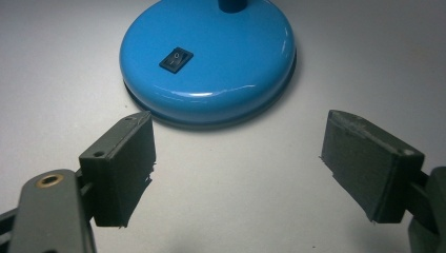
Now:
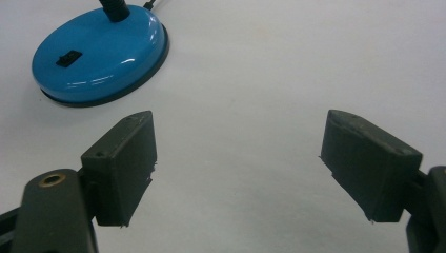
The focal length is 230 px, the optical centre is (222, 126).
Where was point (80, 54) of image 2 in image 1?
[190, 55]
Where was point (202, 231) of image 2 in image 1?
out of view
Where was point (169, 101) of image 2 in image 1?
[312, 143]
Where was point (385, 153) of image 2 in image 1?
on the gripper
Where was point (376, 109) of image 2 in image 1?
out of view
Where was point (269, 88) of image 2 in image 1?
out of view
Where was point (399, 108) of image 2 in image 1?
out of view
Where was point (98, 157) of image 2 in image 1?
on the gripper
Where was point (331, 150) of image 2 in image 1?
on the gripper
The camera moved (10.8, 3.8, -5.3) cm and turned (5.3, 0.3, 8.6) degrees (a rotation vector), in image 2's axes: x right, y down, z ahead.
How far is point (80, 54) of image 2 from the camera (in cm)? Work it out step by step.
Match in image 1: (190, 55)
Lens distortion: small
Corrected for the turn = (190, 55) rotated by (-5.3, -0.3, -8.6) degrees = (181, 83)
Disparity in x = 181 - 80 = 101 px
Pixels from centre = 181 - 222 = -41 px
Depth = (focal length * move right - pixels from centre * move ahead) / disparity = (230 * 10.8 - (-41) * (-5.3)) / 101 = (2484 - 217.3) / 101 = 2266.7 / 101 = 22.4 cm
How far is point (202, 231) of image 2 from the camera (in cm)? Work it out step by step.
Match in image 1: out of view, so can't triangulate
Depth by eye ≈ 14.0 cm
